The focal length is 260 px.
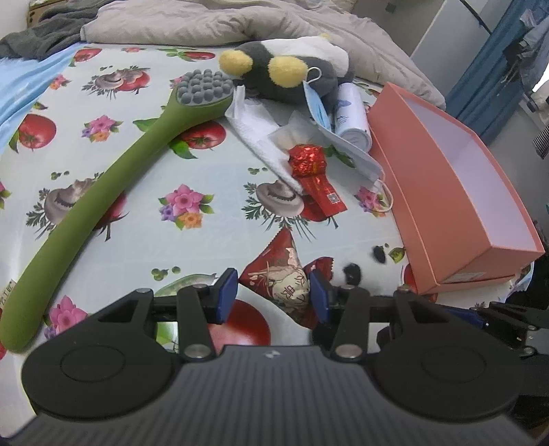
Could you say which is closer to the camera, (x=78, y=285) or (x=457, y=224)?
(x=78, y=285)

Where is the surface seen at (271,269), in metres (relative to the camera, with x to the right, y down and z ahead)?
(-0.001, 0.033, 0.154)

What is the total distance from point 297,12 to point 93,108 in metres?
0.698

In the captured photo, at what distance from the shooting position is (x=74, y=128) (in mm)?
267

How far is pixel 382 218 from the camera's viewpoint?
345mm

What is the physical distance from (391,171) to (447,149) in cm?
30.2

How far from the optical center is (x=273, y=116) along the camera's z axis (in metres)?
0.407

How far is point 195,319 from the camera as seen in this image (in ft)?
0.247

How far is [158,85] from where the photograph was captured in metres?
0.370

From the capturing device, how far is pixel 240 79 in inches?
16.11

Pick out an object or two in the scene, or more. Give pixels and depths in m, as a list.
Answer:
- foil candy [307, 159]: 0.322 m
- fruit-print tablecloth [137, 212]: 0.240 m
- red snack packet [286, 274]: 0.151 m
- penguin plush [291, 68]: 0.324 m
- green massage brush [113, 178]: 0.226 m
- face mask [319, 108]: 0.377 m

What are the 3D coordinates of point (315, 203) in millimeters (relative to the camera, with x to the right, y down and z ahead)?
(54, -15, 322)

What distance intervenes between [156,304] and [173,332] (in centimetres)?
12.1

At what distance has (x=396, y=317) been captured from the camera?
0.262ft

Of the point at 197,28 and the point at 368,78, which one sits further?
the point at 368,78

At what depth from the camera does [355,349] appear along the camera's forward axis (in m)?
0.060

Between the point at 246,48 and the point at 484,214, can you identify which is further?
the point at 484,214

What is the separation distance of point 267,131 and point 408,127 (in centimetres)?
21.8
